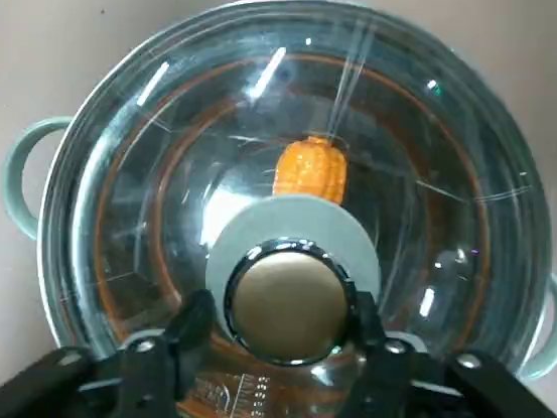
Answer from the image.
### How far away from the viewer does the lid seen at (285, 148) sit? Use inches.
Around 8.0 inches.

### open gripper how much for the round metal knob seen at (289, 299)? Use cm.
Around 4.0 centimeters.

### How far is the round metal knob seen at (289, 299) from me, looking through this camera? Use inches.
Around 5.3 inches.

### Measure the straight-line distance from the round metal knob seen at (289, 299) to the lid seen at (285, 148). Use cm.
Around 9.0 centimeters.

